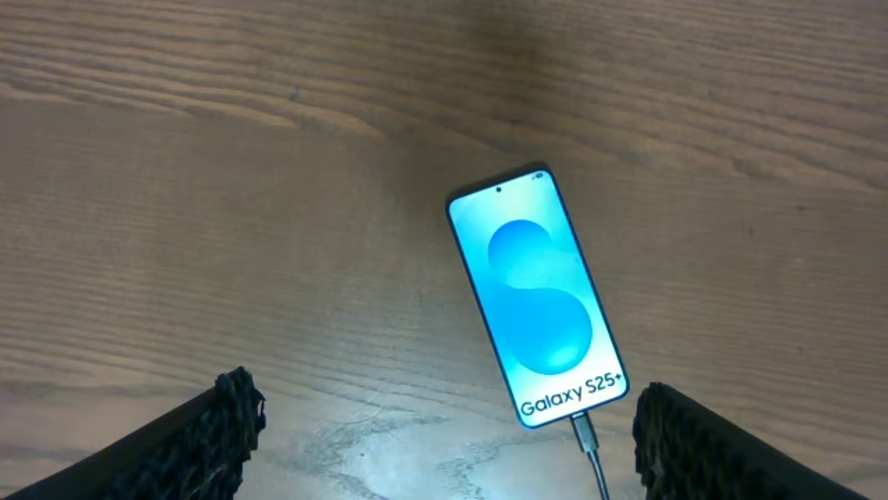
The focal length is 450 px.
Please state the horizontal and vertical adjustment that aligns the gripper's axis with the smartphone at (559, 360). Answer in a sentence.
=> You'd move 7 cm to the right and 12 cm down.
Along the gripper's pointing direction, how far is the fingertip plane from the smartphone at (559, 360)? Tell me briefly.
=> About 16 cm along the axis.
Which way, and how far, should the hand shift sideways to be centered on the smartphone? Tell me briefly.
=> Close to 7 cm to the right.
